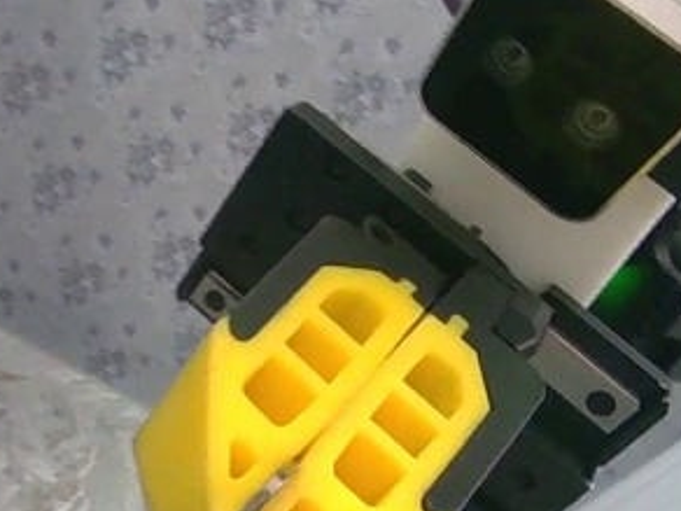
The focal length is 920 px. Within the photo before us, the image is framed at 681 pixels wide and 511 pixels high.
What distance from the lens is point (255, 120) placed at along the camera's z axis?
731 mm

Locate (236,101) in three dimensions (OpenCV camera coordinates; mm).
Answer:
(-83, -121, 725)

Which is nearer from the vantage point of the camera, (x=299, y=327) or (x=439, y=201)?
(x=299, y=327)

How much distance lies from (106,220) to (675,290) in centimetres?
55.8

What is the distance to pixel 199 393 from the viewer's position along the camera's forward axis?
0.150 m

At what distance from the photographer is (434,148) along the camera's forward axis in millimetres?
200

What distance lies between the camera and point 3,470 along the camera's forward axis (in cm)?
58.7

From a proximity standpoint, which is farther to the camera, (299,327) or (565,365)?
(565,365)

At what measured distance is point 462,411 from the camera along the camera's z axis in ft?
0.544

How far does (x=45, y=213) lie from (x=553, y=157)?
650 millimetres

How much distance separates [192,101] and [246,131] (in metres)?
0.049

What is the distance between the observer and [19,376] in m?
0.677

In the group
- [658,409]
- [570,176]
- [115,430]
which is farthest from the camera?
[115,430]

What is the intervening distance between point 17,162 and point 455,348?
643 mm

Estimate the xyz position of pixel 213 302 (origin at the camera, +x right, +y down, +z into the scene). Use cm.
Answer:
(-3.2, 1.2, 23.0)

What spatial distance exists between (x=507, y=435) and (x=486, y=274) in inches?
1.37

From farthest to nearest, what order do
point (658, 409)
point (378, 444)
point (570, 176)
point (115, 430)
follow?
1. point (115, 430)
2. point (658, 409)
3. point (570, 176)
4. point (378, 444)

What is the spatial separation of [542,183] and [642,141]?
2.1 centimetres

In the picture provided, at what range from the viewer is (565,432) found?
0.681 feet

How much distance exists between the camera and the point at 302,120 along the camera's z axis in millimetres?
195

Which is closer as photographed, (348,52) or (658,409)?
(658,409)

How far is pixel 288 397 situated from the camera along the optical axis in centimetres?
15.7

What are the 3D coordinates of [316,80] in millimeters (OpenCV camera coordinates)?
(-21, -135, 720)
